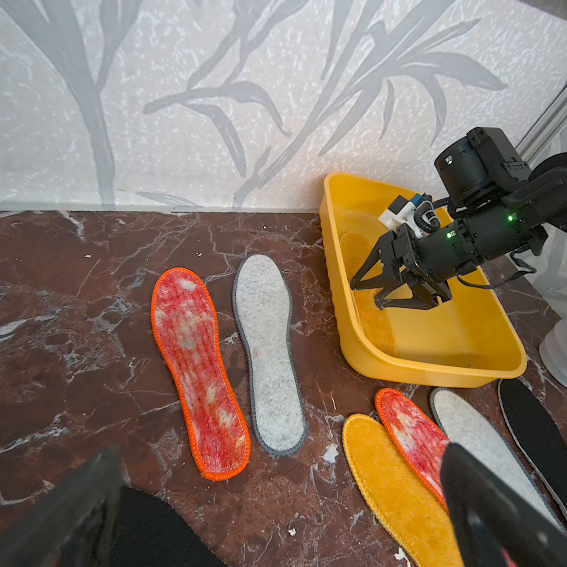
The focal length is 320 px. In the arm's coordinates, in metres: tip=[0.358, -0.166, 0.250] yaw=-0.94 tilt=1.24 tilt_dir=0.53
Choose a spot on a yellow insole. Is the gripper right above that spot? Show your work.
Yellow insole: pixel (408, 511)
Where the gripper would land: (203, 551)
Gap right in the picture ~ 0.197 m
Gap up in the picture ~ 0.034 m
Picture right, in the arm's axes = (cos(yaw), sin(yaw)) = (cos(-0.94), sin(-0.94)) = (0.590, -0.808)
Picture up, in the arm's axes = (-sin(yaw), cos(yaw)) = (0.808, 0.590)
Move = gap right * picture right + gap up * picture up = 0.197 * (0.590, -0.808) + 0.034 * (0.808, 0.590) = (0.144, -0.139) m
New position = tip + move = (0.358, -0.166) + (0.144, -0.139) = (0.502, -0.305) m
Length of the move = sqrt(0.144**2 + (-0.139)**2) = 0.200 m
Lined up (within 0.02 m)? 0.200 >= 0.02, so no
